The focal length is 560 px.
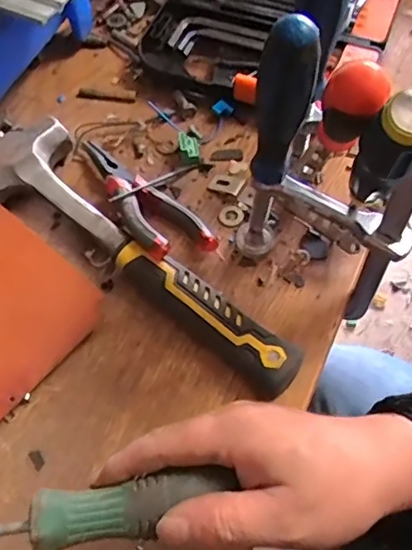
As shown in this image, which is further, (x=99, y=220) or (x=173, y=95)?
(x=173, y=95)

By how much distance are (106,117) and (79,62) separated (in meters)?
0.079

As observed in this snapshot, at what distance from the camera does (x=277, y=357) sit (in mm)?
366

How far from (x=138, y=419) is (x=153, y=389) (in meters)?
0.022

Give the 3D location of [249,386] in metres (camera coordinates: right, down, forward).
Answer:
(0.030, 0.076, 0.383)

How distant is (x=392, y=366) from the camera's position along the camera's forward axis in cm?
60.7

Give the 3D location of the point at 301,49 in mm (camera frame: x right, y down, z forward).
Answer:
(48, -114, 287)

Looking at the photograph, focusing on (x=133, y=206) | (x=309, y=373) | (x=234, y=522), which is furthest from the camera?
(x=133, y=206)

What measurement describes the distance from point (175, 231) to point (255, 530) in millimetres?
261

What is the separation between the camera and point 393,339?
1098 mm

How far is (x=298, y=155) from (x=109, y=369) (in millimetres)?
227

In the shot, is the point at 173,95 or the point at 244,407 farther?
the point at 173,95

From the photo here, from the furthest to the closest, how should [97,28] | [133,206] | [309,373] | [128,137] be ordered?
[97,28], [128,137], [133,206], [309,373]

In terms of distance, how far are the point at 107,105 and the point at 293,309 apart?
26.1cm

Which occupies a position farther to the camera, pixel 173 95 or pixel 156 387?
pixel 173 95

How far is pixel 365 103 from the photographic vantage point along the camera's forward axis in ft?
0.897

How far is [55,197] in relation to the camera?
451mm

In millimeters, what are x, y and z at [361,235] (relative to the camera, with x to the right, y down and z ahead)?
(100, -25, 360)

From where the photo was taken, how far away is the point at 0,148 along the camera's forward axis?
0.461 m

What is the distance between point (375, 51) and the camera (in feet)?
1.691

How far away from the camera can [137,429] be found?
378 millimetres

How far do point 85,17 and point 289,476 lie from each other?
1.567 feet

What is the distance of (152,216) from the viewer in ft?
1.481
